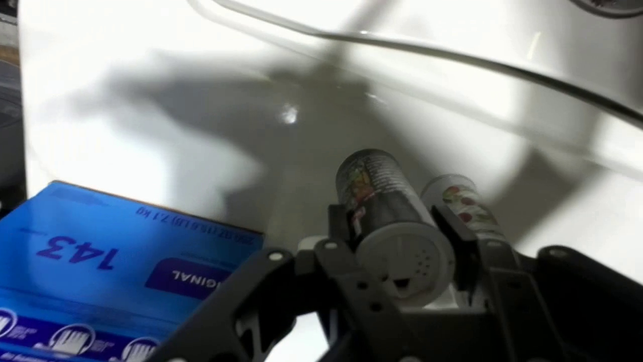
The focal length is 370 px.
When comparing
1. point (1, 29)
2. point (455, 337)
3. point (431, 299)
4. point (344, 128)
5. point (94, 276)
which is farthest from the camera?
point (1, 29)

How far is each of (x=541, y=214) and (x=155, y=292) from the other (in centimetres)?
28.5

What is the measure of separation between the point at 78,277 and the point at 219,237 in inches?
3.68

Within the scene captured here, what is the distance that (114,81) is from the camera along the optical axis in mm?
240

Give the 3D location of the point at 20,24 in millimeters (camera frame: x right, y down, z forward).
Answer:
(-182, -95, 221)

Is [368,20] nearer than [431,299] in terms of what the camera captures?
No

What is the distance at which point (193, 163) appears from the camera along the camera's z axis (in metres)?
0.269

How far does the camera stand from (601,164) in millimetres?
275

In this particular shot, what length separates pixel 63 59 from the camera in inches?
9.14

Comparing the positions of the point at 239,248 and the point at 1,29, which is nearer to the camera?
the point at 239,248

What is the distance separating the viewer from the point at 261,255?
118 mm

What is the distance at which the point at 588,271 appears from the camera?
109 mm

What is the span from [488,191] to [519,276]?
196 mm

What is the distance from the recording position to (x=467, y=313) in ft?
0.313

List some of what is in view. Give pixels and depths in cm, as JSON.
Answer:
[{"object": "blue box", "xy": [116, 247], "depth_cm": 23.7}]

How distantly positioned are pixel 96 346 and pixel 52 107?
0.528 feet

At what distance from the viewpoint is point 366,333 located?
0.256 ft

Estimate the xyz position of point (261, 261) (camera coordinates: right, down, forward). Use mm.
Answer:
(-20, 24, 115)
